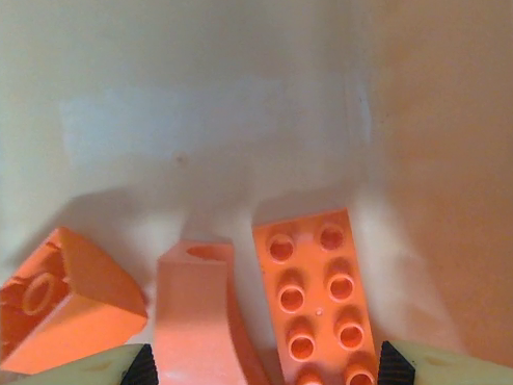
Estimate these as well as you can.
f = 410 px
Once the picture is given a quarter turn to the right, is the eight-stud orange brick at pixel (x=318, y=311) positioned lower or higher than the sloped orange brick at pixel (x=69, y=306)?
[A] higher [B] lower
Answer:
[B]
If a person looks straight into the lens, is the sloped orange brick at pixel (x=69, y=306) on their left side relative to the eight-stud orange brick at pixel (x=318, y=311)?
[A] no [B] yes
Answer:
[A]
